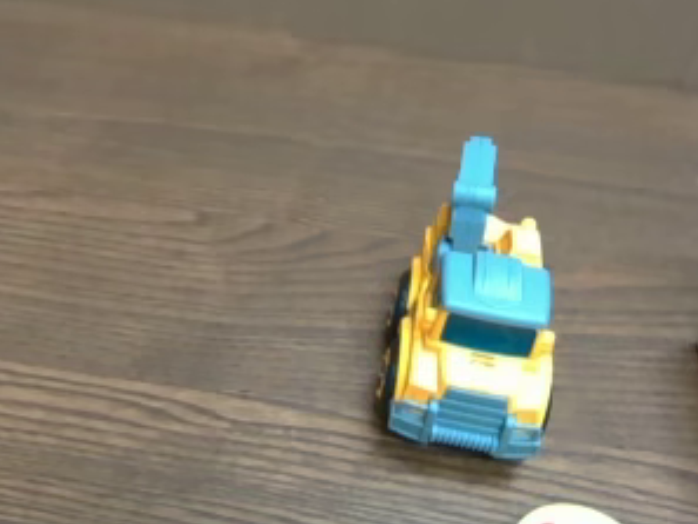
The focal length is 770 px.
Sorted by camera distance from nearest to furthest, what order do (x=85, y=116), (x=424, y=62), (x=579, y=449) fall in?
1. (x=579, y=449)
2. (x=85, y=116)
3. (x=424, y=62)

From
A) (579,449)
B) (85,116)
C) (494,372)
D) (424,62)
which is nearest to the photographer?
(494,372)

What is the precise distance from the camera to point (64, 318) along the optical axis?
32.3 cm

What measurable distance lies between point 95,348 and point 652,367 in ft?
0.81

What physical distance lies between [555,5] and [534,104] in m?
0.08

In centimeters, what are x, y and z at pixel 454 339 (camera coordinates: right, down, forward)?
(3.7, 2.8, 27.5)

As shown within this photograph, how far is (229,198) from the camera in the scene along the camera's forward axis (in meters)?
0.41

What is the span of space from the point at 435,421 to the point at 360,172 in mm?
208

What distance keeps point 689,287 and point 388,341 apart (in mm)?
175

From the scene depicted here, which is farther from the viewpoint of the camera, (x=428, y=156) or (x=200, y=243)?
(x=428, y=156)

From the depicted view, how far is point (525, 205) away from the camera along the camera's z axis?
17.59 inches

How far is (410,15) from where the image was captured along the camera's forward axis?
58.4 centimetres

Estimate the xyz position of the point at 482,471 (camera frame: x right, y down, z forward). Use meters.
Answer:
(0.051, 0.080, 0.292)

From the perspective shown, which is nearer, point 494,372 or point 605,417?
point 494,372

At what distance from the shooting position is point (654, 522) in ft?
0.94

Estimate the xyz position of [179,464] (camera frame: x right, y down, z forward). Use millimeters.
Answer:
(-63, 75, 274)

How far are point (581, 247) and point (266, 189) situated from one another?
173 millimetres

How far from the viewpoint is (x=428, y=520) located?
27.1 centimetres

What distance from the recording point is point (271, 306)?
1.146 ft

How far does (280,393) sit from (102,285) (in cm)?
10.2

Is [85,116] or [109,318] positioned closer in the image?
[109,318]

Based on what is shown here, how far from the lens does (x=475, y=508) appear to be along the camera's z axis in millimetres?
279

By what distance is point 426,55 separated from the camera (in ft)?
1.95
